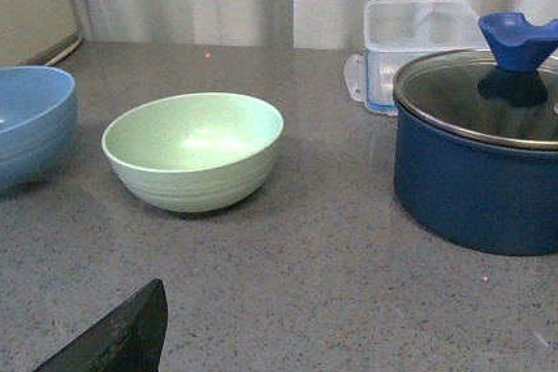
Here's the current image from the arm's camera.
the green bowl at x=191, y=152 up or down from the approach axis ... down
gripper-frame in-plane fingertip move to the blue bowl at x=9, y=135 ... left 23 centimeters, down 8 centimeters
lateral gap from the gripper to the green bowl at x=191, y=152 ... left 12 centimeters
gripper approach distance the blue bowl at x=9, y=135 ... 24 centimeters
